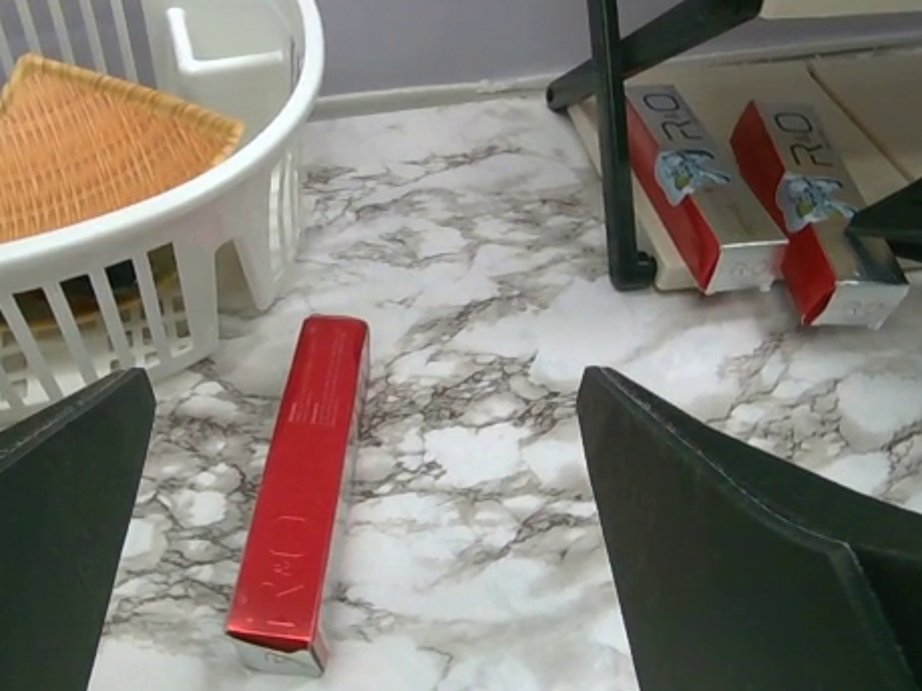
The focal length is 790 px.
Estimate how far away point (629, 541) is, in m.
0.120
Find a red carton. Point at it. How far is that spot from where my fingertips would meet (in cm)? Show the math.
Where the fingertips would meet: at (357, 386), depth ~ 14.9 cm
Red carton: at (280, 589), depth ~ 36.2 cm
Forward = object depth - fingertip depth = 36.2 - 14.9 = 21.3 cm
Right of the fingertips ~ -4.5 cm
Down from the fingertips ~ 12.1 cm
Distance = sqrt(forward**2 + right**2 + down**2) = sqrt(21.3**2 + (-4.5)**2 + 12.1**2) = 24.9 cm
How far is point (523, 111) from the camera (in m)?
0.701
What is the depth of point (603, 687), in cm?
37.9
